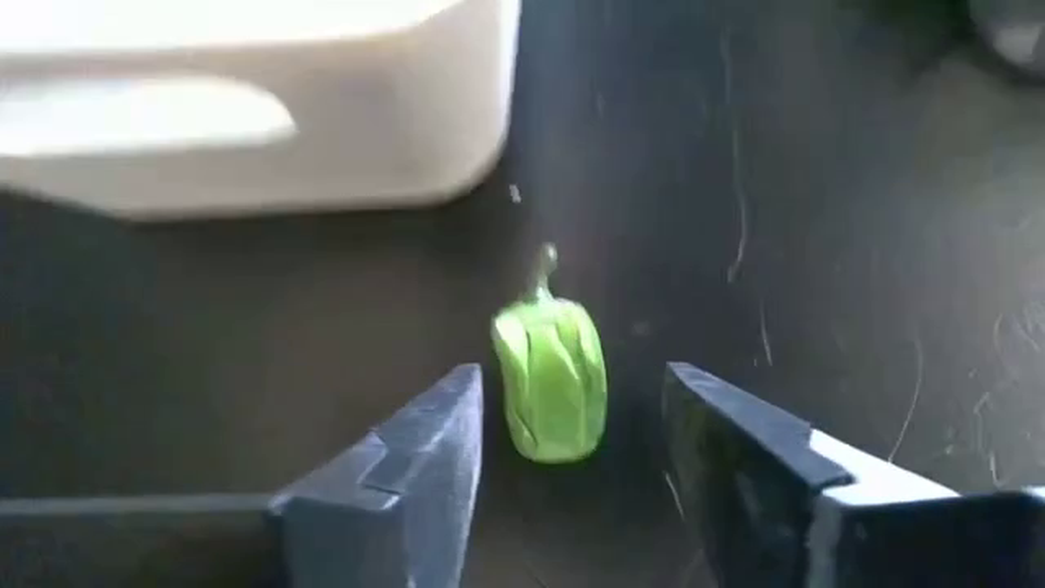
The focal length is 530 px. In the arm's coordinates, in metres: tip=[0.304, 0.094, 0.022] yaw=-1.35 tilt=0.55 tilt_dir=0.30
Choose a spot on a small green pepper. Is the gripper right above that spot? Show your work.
Small green pepper: at (546, 335)
Spot straight below the gripper: (581, 385)
Offset right in the picture ≈ -0.007 m
Offset up in the picture ≈ 0.010 m
Picture right, in the arm's axes = (cos(yaw), sin(yaw)) = (cos(-1.35), sin(-1.35)) = (0.219, -0.976)
Picture up, in the arm's axes = (-sin(yaw), cos(yaw)) = (0.976, 0.219)
Move = offset right × picture right + offset up × picture up = -0.007 × (0.219, -0.976) + 0.010 × (0.976, 0.219) = (0.008, 0.009) m
Goal = tip + move = (0.304, 0.094) + (0.008, 0.009) = (0.312, 0.103) m
Length of the move = √(0.008² + 0.009²) = 0.012 m
Lined up (within 0.02 m)? 0.012 < 0.02, so yes
